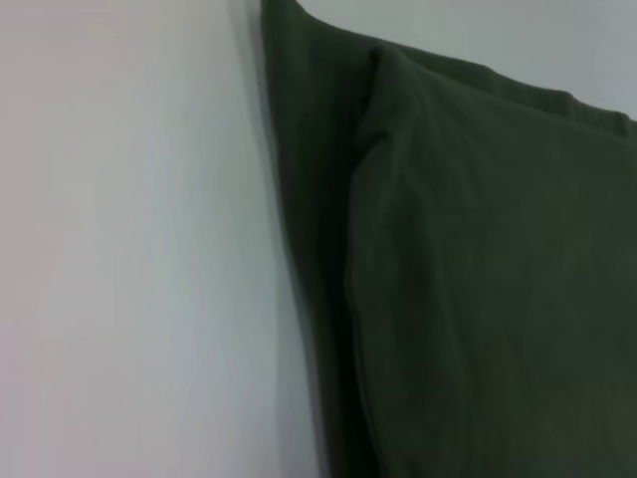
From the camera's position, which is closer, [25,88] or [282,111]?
[25,88]

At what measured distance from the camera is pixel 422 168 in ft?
0.853

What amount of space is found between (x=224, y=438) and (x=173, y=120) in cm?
10.2

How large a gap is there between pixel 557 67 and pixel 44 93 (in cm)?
30.4

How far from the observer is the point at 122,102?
0.632 feet

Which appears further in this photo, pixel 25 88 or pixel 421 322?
pixel 421 322

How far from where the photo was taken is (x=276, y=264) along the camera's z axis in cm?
20.4

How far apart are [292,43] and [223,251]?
0.098 m

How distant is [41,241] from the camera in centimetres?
16.4

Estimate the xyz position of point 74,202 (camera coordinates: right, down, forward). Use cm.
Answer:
(-6.7, -1.1, 17.2)

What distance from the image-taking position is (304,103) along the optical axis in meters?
0.236

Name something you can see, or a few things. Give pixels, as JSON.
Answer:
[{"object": "shirt", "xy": [478, 280]}]

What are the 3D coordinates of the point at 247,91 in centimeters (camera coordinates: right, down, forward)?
(-2.4, -5.6, 22.3)

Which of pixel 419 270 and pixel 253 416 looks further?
pixel 419 270

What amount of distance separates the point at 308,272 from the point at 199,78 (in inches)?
3.06

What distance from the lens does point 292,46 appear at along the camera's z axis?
242 millimetres

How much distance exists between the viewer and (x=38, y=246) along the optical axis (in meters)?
0.163

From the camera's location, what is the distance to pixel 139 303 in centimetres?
17.3
